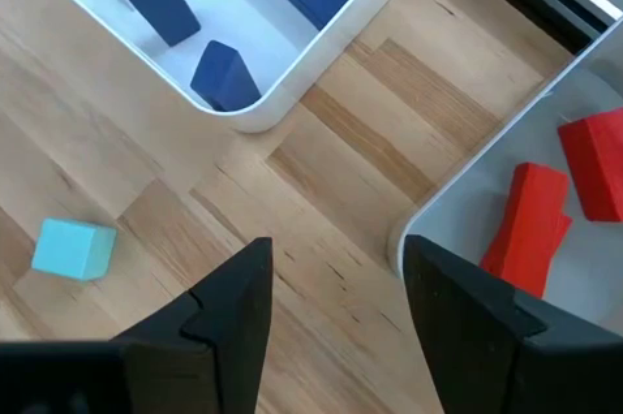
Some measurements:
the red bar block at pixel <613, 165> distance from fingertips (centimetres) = 20.3
